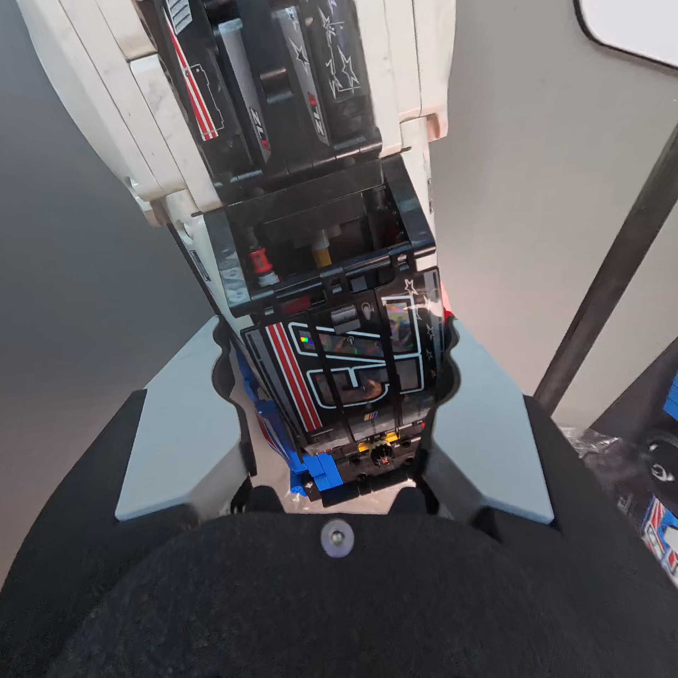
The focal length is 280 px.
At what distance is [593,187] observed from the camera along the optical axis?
16.5 centimetres

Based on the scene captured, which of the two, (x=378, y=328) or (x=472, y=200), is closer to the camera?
(x=378, y=328)

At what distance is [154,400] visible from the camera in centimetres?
8.2

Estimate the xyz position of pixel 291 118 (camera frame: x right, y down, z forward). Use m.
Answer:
(-0.014, -0.066, 0.085)

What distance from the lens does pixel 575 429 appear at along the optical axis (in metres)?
0.28

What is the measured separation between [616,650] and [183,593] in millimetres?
64

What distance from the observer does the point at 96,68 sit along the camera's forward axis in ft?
0.26

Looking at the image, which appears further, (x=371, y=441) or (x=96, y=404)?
(x=96, y=404)

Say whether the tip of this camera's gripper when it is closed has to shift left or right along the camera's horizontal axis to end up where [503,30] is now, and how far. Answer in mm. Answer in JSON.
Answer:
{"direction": "right", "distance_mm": 71}

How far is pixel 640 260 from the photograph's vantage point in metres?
0.20

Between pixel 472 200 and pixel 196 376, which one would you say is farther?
pixel 472 200

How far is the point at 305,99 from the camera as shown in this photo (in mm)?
84

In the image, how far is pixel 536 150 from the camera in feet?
0.49

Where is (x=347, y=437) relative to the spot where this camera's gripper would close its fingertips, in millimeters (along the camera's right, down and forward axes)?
(4, 59, -24)

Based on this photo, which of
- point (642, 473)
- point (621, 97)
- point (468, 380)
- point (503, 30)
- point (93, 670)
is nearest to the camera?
point (93, 670)

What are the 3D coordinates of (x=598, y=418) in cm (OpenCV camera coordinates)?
(25.2, 7.7, 27.6)

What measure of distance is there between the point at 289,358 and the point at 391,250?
54 mm

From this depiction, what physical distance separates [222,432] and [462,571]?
5.8 cm

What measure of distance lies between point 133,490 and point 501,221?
7.88 inches

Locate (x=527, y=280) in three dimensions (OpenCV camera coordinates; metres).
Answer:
(0.124, -0.039, 0.187)

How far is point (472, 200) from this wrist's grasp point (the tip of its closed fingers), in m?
0.10

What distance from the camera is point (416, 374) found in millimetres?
120

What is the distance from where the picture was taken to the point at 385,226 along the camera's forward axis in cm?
10.7

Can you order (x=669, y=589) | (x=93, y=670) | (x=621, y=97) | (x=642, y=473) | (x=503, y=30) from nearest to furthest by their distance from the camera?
(x=93, y=670)
(x=503, y=30)
(x=621, y=97)
(x=669, y=589)
(x=642, y=473)

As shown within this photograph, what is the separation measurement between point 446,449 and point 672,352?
0.31 m

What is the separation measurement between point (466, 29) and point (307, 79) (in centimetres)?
9.4

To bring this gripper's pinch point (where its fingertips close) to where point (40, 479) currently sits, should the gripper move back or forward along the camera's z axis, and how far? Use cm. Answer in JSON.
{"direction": "forward", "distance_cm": 4.2}
